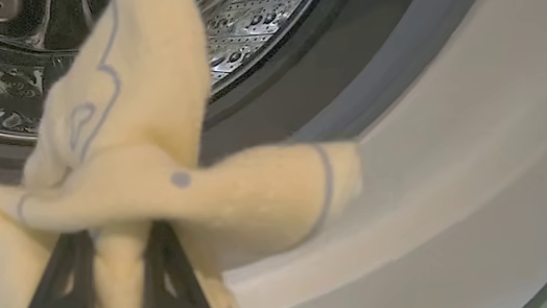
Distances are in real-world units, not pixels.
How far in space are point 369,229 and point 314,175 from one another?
0.227 meters

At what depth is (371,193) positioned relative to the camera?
293mm

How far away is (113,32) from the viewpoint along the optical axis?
0.306 feet

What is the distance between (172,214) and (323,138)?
7.11 inches

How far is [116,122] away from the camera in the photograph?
0.285 ft

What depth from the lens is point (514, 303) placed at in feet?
1.302

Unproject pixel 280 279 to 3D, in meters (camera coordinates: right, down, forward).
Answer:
(0.003, 0.075, 0.318)

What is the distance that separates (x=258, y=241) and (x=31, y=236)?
39 millimetres

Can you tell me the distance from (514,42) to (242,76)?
12.0 centimetres

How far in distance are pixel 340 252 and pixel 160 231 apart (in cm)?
24.2

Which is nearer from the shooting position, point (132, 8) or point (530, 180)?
point (132, 8)

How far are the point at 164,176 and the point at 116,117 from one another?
0.018 meters

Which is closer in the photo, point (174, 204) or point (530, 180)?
point (174, 204)

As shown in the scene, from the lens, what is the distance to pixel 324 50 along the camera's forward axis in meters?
0.252

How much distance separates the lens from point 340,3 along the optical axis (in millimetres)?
247

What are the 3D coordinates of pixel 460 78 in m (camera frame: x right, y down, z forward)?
(0.079, -0.033, 0.254)

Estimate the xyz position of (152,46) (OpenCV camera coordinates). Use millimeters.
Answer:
(-21, -19, 89)

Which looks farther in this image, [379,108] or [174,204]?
[379,108]

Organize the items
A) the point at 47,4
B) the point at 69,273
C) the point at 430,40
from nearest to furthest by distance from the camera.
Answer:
the point at 69,273 → the point at 430,40 → the point at 47,4

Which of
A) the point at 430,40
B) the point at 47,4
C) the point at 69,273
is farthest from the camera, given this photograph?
the point at 47,4

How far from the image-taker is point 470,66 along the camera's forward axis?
25.1 cm

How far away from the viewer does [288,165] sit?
0.085 metres

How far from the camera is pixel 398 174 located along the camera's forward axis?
28.5cm
